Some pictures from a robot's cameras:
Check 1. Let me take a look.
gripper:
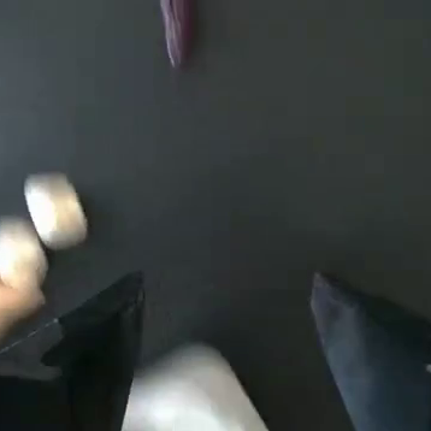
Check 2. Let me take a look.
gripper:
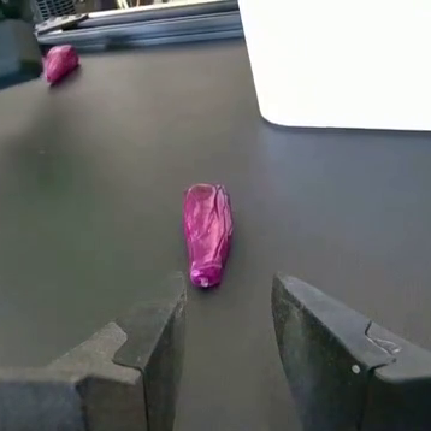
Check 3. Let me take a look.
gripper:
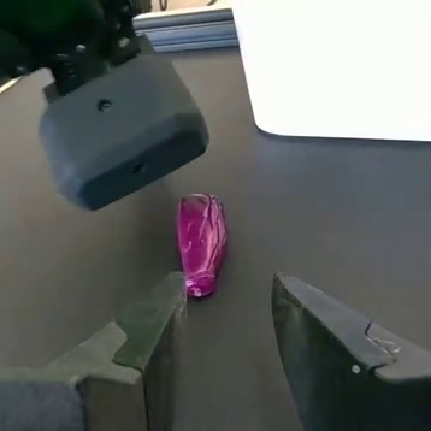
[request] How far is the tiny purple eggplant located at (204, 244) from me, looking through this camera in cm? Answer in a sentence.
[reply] The photo places the tiny purple eggplant located at (204, 244) at a depth of 15.9 centimetres.
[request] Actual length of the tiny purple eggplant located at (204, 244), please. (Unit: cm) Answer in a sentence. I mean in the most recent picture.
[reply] The longest visible dimension of the tiny purple eggplant located at (204, 244) is 4.6 centimetres.
